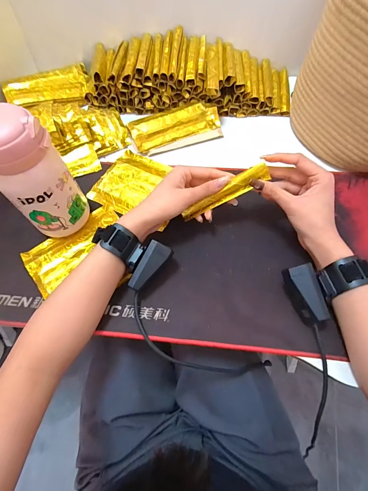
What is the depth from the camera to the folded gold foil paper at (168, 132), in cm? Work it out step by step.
Edges: (132, 140), (219, 117)
True size across the line of sight: about 16.7 cm
Size in pixels = sqrt((219 - 132)^2 + (140 - 117)^2) = 90 px
Focal length: about 270 px
Distance = focal length * true size / size in pixels = 270 * 16.7 / 90 = 50.1 cm
